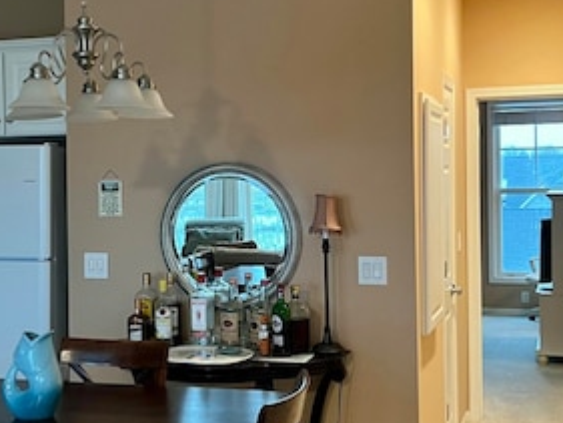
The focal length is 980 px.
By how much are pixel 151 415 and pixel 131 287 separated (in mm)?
1647

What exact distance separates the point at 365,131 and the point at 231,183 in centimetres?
64

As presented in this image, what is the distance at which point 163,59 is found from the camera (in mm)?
4415

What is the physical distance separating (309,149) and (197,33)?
0.73 m

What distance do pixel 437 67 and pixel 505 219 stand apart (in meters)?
6.56

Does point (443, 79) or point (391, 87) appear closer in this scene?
point (391, 87)

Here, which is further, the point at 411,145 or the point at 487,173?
the point at 487,173

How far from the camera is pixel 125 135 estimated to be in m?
4.50

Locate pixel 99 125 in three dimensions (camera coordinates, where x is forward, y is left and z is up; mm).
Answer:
(4505, 846, 400)

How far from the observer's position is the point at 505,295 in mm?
11161

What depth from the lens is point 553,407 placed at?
22.2 feet

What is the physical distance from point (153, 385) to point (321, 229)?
1130mm

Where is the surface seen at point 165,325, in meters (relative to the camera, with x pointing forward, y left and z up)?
(4.28, 0.51, -0.50)

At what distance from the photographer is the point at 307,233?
428 centimetres

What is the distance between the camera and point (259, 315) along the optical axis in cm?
425

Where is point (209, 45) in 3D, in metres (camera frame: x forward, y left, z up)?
(4.35, 0.32, 0.74)

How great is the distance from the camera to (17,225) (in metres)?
4.60

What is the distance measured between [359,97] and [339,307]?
2.97 feet

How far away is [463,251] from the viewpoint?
240 inches

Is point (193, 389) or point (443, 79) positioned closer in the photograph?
point (193, 389)

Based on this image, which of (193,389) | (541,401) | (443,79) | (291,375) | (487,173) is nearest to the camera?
(193,389)

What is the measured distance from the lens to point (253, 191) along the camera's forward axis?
433 cm

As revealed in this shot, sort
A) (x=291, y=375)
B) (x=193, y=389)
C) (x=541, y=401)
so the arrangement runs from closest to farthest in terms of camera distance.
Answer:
(x=193, y=389) → (x=291, y=375) → (x=541, y=401)
